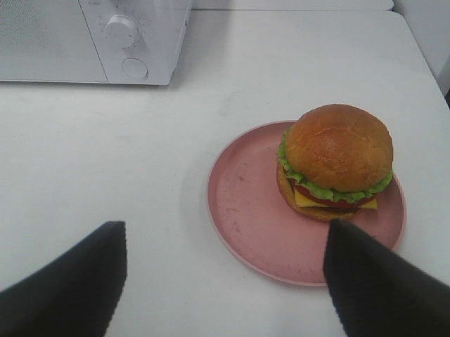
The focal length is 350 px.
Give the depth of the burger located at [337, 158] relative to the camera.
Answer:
33.0 cm.
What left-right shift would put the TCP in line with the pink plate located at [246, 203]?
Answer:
3.0 cm right.
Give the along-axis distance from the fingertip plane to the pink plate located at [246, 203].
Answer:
25.7 cm.
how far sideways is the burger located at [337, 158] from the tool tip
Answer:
10.9 cm right.
